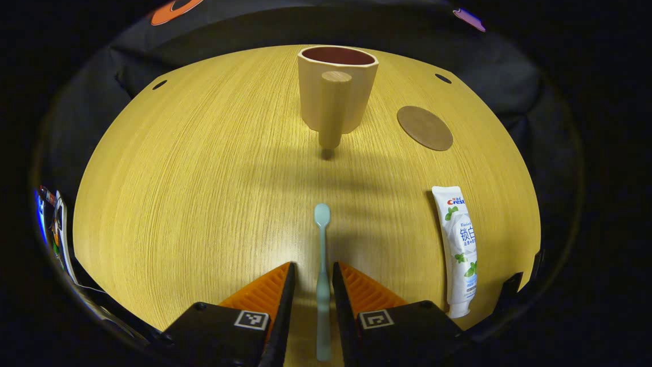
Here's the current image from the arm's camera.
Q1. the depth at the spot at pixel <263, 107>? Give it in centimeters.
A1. 20.6 cm

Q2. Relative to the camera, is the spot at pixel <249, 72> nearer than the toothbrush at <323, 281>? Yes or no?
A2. no

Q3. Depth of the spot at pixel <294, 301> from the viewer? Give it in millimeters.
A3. 113 mm

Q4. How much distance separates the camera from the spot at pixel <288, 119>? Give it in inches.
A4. 7.8 in

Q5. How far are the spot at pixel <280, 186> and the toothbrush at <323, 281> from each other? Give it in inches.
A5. 3.8 in

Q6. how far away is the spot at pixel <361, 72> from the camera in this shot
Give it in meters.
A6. 0.117 m

